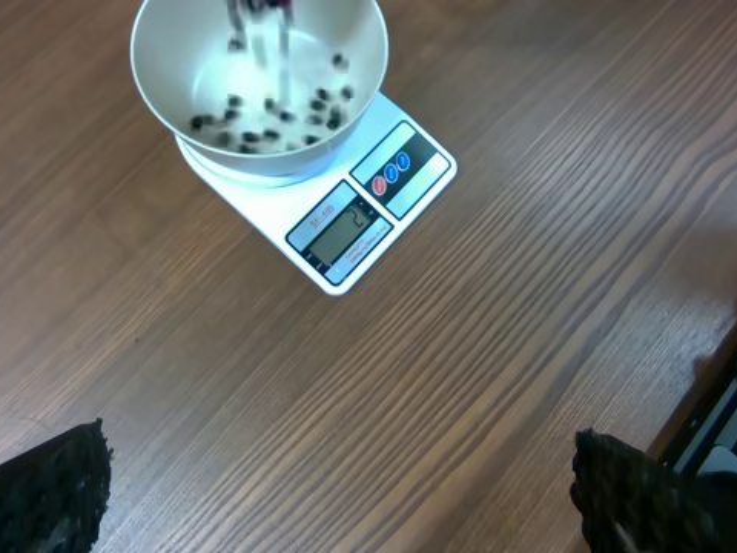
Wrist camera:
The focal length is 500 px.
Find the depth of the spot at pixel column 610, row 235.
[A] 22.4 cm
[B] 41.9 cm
B
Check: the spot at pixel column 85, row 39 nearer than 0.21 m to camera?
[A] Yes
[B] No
B
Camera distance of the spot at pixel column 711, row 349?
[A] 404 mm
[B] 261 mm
A
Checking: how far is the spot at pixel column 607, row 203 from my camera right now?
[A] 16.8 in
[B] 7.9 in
A
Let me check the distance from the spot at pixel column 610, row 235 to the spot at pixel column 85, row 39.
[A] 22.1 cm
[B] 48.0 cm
B
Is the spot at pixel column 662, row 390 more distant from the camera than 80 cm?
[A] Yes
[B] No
B
